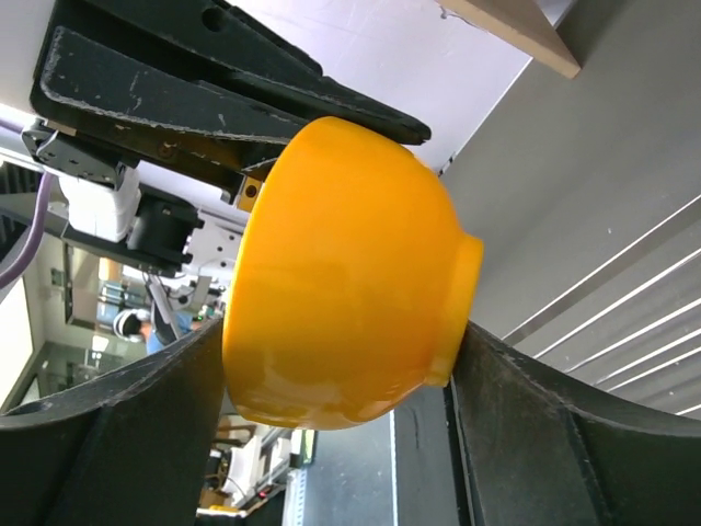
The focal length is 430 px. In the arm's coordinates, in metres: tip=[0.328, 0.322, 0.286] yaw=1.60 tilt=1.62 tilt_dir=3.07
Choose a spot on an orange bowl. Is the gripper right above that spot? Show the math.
Orange bowl: at (356, 271)
Where the gripper would land: right of the picture
Gap right in the picture ≈ 0.037 m (measured in the arm's xy plane; from this camera angle, the point appears left of the landing spot)
Gap up in the picture ≈ -0.013 m
Picture right, in the arm's axes = (cos(yaw), sin(yaw)) = (cos(1.60), sin(1.60)) = (-0.029, 1.000)
Picture up, in the arm's axes = (-sin(yaw), cos(yaw)) = (-1.000, -0.029)
Move = gap right * picture right + gap up * picture up = 0.037 * (-0.029, 1.000) + (-0.013) * (-1.000, -0.029) = (0.012, 0.037) m
Goal = tip + move = (0.328, 0.322) + (0.012, 0.037) = (0.340, 0.359) m
Distance to move = sqrt(0.012^2 + 0.037^2) = 0.039 m
Lined up (within 0.02 m)? 0.039 >= 0.02, so no
